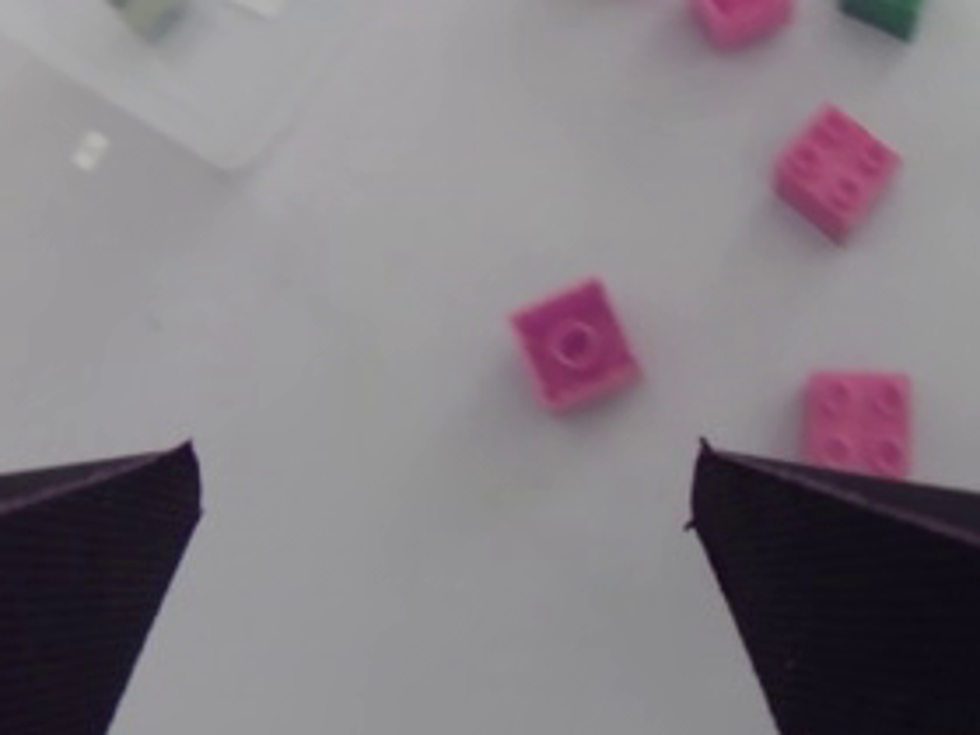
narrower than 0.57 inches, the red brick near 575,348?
no

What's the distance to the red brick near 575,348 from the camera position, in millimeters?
238 millimeters

